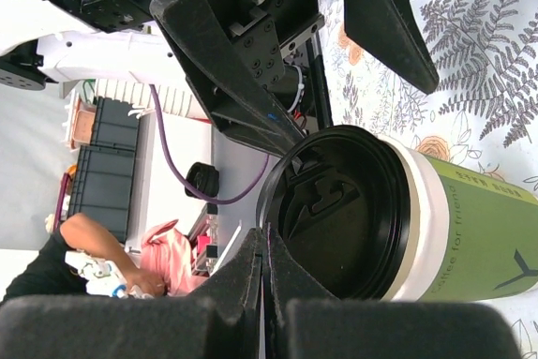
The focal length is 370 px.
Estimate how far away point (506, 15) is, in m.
0.239
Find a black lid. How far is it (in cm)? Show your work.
Pixel: (341, 212)
Edge pixels: (278, 186), (408, 234)
Size in pixels = √((408 − 278)² + (234 − 186)²) = 139 px
True size ≈ 5.7 cm
Distance = focal length × true size ÷ size in pixels = 370 × 5.7 ÷ 139 = 15.2 cm
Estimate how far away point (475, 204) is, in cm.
16.1
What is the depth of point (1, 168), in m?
2.352
